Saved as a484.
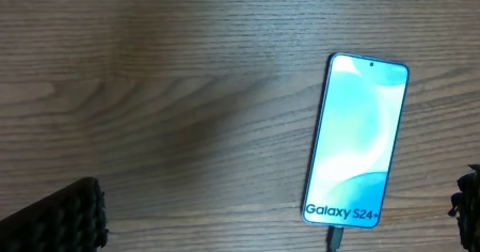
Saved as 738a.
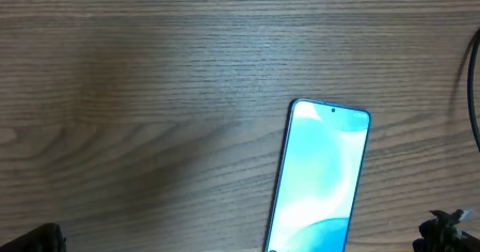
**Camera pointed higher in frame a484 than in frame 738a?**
No

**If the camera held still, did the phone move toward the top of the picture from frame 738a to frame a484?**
Yes

